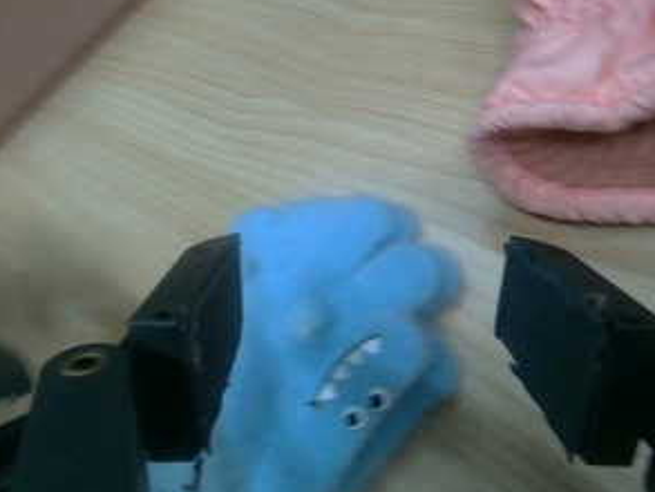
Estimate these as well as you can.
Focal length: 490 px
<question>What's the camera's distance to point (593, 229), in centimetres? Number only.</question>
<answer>14.3</answer>
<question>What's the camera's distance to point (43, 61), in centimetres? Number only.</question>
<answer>29.0</answer>
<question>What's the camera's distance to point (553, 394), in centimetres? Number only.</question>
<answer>8.0</answer>
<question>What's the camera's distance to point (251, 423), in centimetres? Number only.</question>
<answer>13.5</answer>
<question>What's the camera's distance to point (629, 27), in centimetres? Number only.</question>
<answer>12.3</answer>
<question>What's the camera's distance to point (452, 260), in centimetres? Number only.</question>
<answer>15.3</answer>
